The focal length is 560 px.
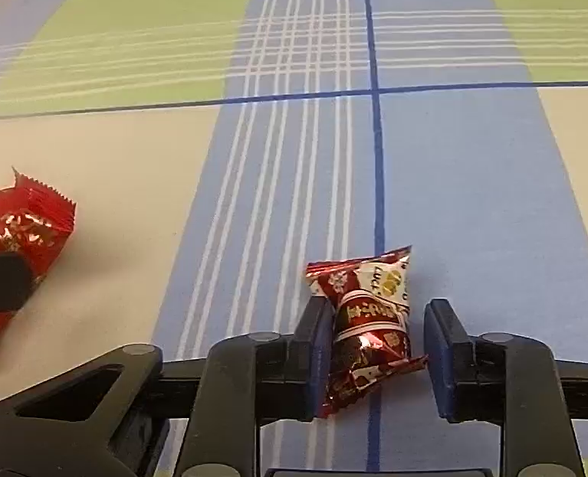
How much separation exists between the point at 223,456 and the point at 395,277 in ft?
0.316

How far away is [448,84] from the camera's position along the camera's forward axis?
25.5cm

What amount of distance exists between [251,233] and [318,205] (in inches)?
1.08

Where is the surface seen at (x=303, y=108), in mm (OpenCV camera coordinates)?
(4, -59, 256)

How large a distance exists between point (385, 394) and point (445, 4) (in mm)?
242

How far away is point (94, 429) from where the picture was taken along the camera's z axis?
0.070 m

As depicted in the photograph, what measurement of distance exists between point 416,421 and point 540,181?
0.363 ft

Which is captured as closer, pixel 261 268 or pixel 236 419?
pixel 236 419

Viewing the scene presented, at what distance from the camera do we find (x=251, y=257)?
0.203 m

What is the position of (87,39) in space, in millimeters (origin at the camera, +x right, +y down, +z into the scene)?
(-132, -119, 327)

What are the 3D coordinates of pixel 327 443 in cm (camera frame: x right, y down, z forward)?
(0.8, 5.8, 15.4)

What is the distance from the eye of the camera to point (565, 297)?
0.173 meters

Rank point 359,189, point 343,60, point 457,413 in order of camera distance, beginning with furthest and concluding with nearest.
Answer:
point 343,60 > point 359,189 > point 457,413

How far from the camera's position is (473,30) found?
28.5 cm

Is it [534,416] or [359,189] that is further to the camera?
[359,189]

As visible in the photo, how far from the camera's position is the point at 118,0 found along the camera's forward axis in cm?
36.3

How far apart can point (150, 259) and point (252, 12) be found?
185mm

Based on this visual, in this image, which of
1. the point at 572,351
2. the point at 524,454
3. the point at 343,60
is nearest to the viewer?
the point at 524,454

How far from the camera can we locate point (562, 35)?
0.273m

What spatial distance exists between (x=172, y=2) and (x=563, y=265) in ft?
0.946

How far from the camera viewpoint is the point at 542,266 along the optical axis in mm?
183

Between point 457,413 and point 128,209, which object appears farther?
point 128,209

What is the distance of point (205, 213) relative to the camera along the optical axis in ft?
0.719
